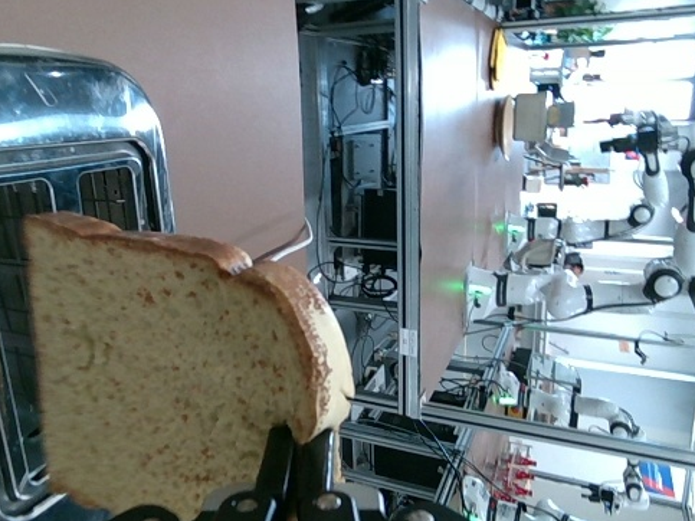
**Question:** How far does the camera sit from the bread at (163, 396)?
**Answer:** 182 millimetres.

**Question:** Need to know how much deeper the spot at (540, 301) is than the spot at (428, 327).
**Answer:** 405 millimetres.

**Question:** Looking at this photo, what's the depth of the spot at (207, 490)?
**Answer:** 177 millimetres.

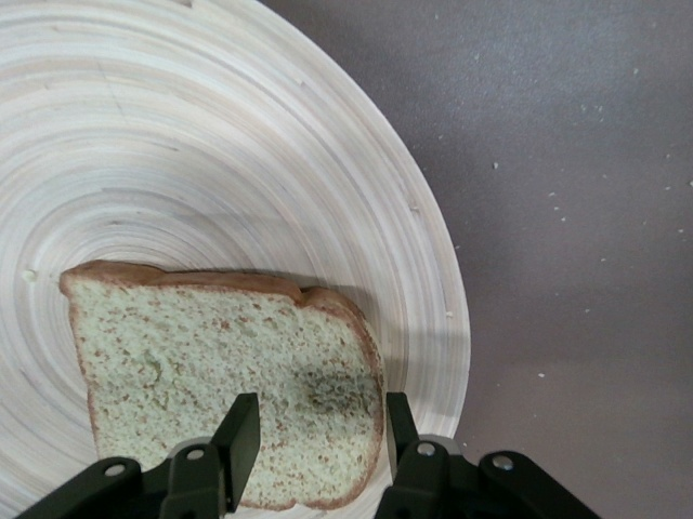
**Question:** How far does the camera sit from the bread at (194, 346)?
**Answer:** 175 millimetres.

**Question:** Looking at this photo, what's the depth of the plate at (217, 162)?
**Answer:** 169 millimetres.

